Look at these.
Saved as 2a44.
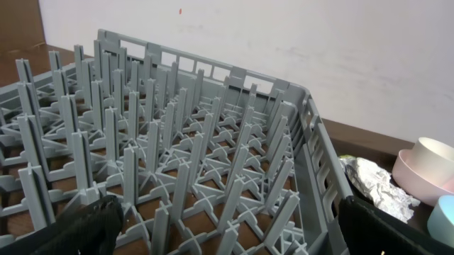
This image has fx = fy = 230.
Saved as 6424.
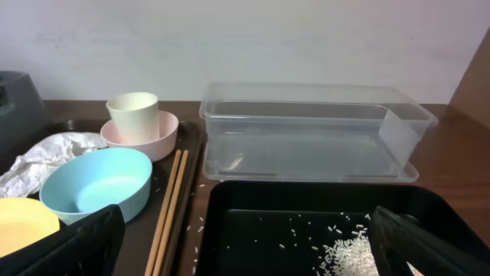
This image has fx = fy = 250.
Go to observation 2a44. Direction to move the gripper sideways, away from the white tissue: left.
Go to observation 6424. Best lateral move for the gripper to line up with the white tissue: left.
